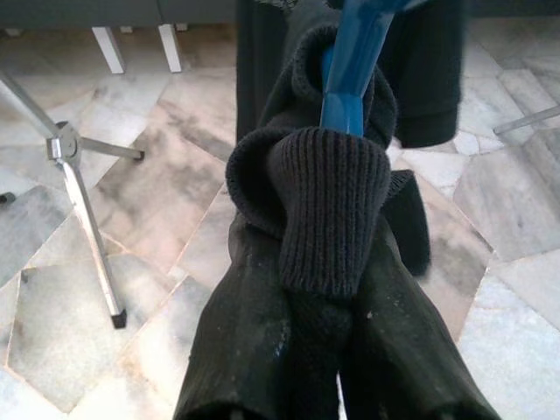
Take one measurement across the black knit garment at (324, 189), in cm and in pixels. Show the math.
Real size ≈ 2.7 cm
Edge pixels: (304, 291), (336, 131)
Size in the image = √((336 - 304)² + (291 - 131)²) = 163 px
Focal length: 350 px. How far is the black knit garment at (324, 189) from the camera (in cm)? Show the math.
Distance from the camera = focal length · real size / size in the image = 350 · 2.7 / 163 = 5.8 cm
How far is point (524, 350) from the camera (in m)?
0.698
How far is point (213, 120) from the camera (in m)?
1.003
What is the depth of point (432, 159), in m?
0.960
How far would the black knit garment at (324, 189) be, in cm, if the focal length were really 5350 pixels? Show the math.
Distance from the camera = focal length · real size / size in the image = 5350 · 2.7 / 163 = 88.6 cm
